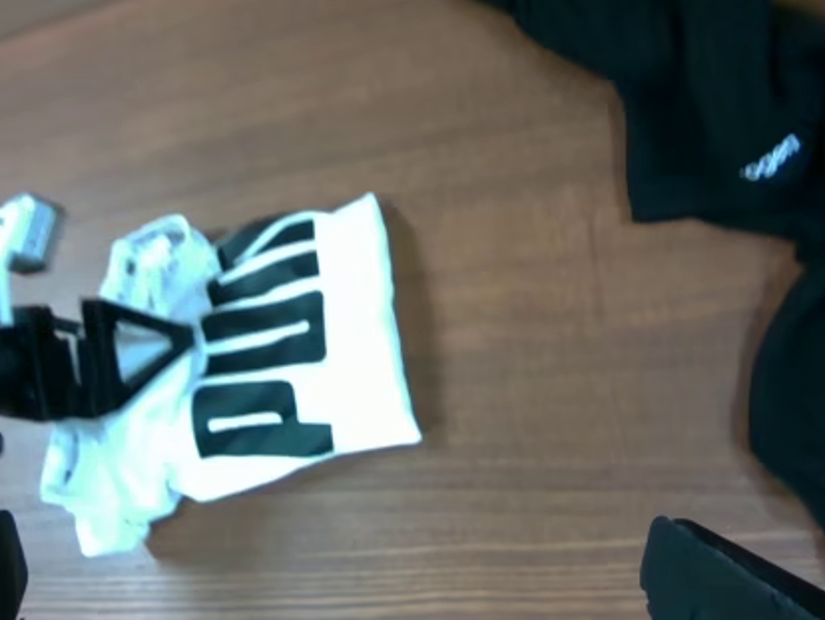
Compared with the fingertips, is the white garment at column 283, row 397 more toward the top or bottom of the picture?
top
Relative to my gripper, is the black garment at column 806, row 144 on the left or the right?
right
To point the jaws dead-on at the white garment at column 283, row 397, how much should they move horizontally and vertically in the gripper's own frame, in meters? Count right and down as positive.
(-0.039, 0.137)
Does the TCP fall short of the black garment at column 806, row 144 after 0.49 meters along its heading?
nope
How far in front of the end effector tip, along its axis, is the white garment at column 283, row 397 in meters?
0.258
